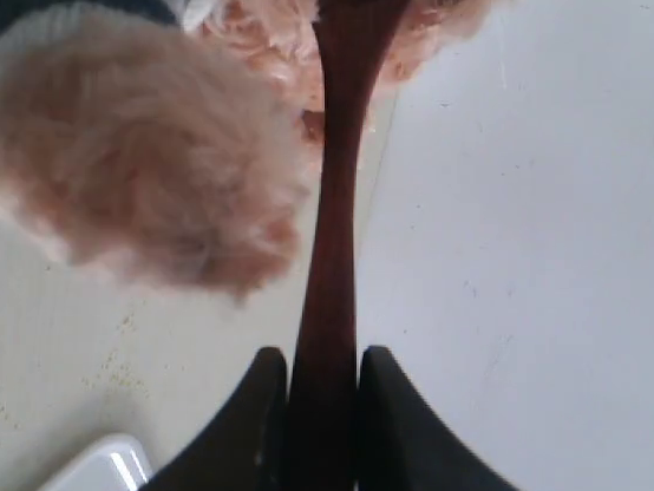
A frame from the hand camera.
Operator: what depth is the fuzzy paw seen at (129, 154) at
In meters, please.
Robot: approx. 0.082 m
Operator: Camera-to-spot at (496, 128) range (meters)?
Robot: approx. 0.474 m
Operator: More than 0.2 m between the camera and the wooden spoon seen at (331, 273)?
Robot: no
